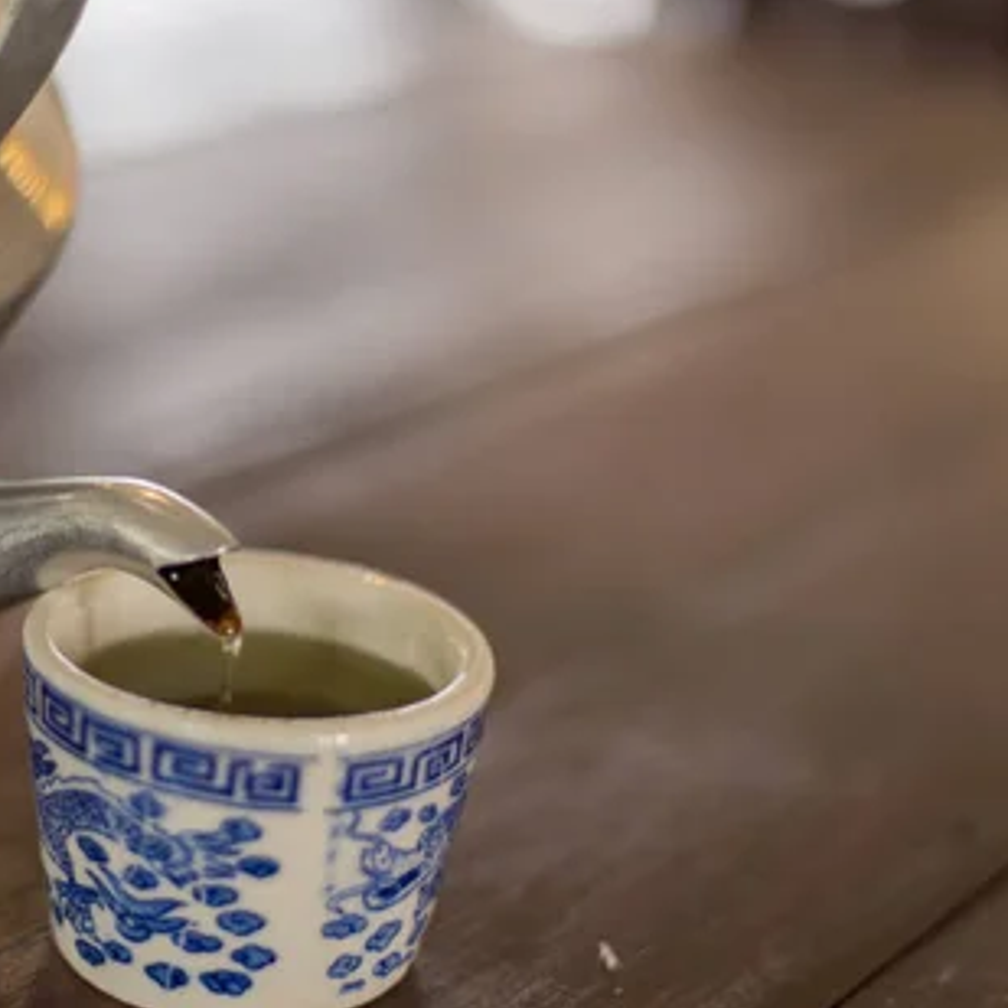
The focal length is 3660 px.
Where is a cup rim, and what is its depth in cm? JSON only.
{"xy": [278, 729], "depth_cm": 50.6}
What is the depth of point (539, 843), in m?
0.59
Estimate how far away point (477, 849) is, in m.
0.58
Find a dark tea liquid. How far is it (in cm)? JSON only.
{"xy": [259, 676], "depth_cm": 55.9}
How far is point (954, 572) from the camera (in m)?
0.70
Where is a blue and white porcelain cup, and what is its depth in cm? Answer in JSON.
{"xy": [249, 800], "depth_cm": 50.9}
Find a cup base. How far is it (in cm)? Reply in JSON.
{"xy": [216, 1003], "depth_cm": 52.8}
